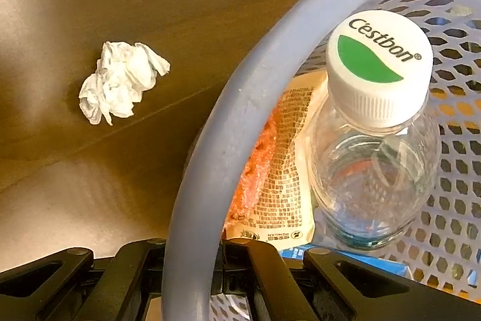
Which way should the gripper drift, right or left, to steer clear of the white tissue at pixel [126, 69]?
=> Right.
Tapping the white tissue on its left edge sends it which way, away from the centre or toward the centre of the image?
=> Toward the centre.
